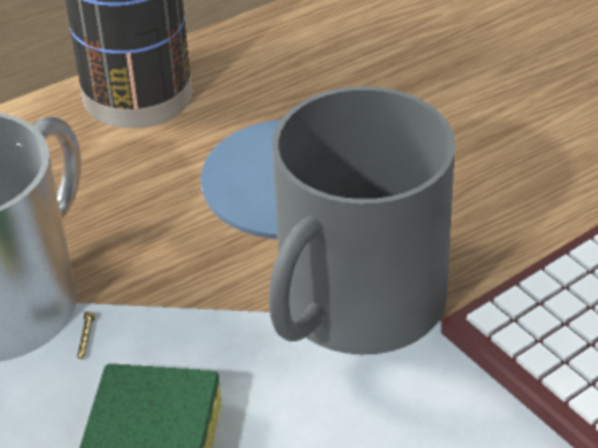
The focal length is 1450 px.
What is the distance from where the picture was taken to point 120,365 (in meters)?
0.726

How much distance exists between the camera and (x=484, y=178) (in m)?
0.858

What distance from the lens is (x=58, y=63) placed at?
97.37 inches

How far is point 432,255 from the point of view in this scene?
730mm

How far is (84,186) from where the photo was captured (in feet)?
2.835

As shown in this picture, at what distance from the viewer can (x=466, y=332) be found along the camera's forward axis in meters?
0.748

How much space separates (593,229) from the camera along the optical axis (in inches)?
31.56

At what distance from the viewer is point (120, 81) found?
0.878 metres

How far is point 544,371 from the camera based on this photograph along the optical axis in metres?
0.722
